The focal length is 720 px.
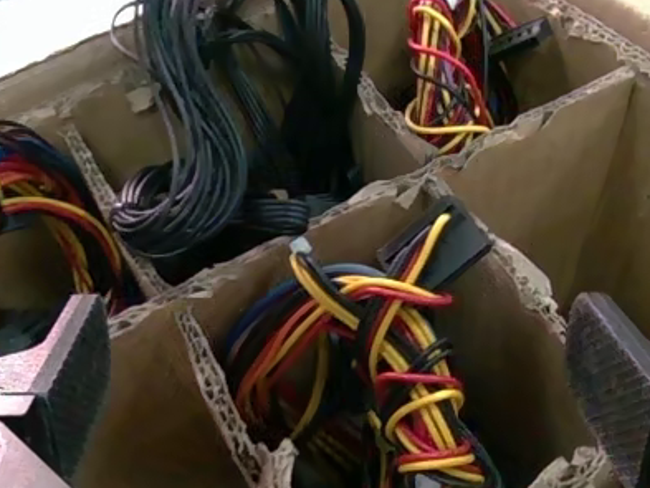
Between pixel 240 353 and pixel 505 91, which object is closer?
pixel 240 353

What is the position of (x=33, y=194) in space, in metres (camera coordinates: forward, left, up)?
(0.221, 0.091, 0.015)

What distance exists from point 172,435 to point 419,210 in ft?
0.348

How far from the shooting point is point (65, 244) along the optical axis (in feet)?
0.846

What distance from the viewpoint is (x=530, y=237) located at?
26.5 cm

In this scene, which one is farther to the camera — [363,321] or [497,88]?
[497,88]

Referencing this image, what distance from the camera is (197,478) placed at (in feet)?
0.827

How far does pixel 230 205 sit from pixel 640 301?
0.550 feet

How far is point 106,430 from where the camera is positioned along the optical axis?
0.212 meters

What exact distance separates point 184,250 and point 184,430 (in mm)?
66

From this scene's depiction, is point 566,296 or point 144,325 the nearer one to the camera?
point 144,325

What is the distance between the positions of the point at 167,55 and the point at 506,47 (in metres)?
0.114

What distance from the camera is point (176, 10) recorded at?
210 mm

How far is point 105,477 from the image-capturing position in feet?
0.744

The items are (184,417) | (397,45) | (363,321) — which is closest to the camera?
(363,321)

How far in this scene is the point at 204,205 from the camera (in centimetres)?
19.4

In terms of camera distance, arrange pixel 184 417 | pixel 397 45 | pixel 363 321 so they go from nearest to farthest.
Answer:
pixel 363 321, pixel 184 417, pixel 397 45

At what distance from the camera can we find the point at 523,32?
24.9 cm

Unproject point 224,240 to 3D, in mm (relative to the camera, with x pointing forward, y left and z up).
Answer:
(210, 30, 1)

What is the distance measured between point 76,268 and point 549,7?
19.3 cm

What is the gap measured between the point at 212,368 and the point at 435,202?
0.263 feet

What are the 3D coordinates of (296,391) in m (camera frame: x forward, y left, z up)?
(0.207, 0.009, -0.043)

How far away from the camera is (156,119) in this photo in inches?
10.50
